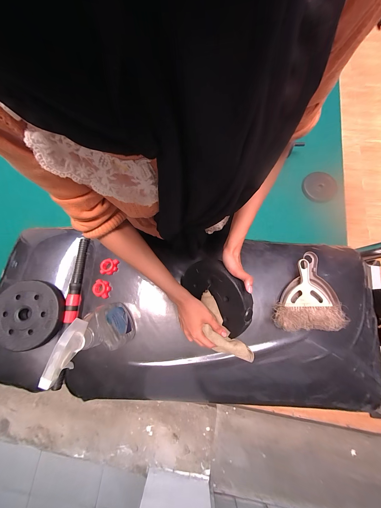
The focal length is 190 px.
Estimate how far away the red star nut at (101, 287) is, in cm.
49.9
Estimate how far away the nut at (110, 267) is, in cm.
51.3
